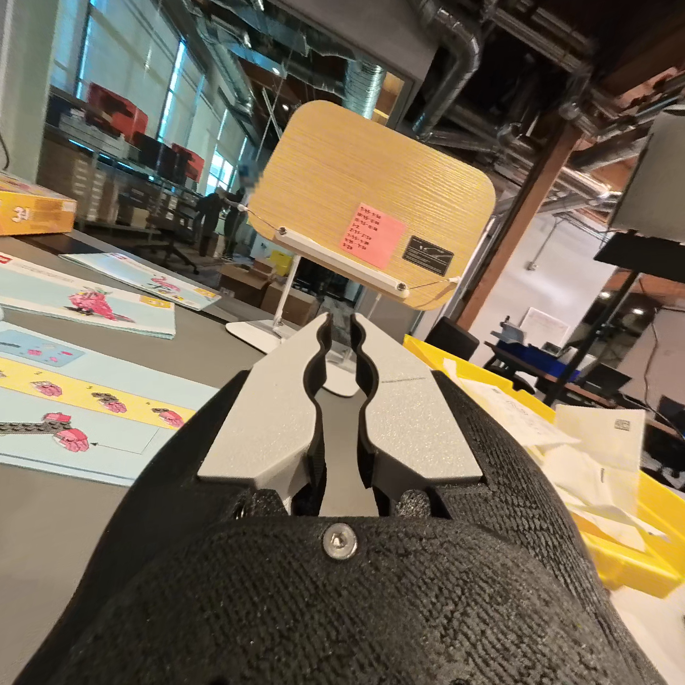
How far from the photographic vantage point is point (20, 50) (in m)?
2.241

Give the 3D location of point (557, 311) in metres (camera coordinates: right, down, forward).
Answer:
(3.686, -0.528, 4.920)

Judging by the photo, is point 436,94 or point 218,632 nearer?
point 218,632

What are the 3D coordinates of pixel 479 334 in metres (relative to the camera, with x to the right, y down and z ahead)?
(2.292, -0.134, 4.813)

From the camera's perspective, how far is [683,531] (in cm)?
24.6

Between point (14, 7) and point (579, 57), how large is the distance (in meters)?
4.197

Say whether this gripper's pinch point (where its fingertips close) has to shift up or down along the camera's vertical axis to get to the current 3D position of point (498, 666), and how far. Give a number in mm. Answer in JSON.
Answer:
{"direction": "down", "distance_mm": 56}

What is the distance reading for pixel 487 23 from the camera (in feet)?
7.408

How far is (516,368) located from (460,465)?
2456 millimetres

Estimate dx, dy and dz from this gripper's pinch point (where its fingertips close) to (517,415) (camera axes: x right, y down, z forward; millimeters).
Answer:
(189, 92, 157)

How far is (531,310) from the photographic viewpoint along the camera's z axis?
4879mm

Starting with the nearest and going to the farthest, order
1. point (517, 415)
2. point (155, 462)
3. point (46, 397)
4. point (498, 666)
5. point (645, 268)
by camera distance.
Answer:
1. point (498, 666)
2. point (155, 462)
3. point (46, 397)
4. point (517, 415)
5. point (645, 268)

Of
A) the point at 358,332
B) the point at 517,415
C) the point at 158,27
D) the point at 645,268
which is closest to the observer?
the point at 358,332

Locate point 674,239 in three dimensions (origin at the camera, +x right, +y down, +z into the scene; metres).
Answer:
(0.710, -0.221, 0.614)

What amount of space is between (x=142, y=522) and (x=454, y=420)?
7.4 cm

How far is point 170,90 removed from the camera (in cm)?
432.6

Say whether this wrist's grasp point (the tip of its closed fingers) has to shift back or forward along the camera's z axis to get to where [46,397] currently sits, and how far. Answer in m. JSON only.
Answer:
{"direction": "forward", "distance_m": 0.038}

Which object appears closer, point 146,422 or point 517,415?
point 146,422

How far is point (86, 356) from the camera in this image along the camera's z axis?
9.65 inches

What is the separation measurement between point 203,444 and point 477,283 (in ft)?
10.137

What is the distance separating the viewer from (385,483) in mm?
72

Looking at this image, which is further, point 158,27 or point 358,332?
point 158,27

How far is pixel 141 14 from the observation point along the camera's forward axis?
343.1 centimetres

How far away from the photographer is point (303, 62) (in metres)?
3.544

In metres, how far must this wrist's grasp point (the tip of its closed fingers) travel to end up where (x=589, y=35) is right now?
3.590

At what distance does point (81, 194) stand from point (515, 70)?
171.68 inches

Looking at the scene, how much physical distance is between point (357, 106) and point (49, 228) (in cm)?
452.3
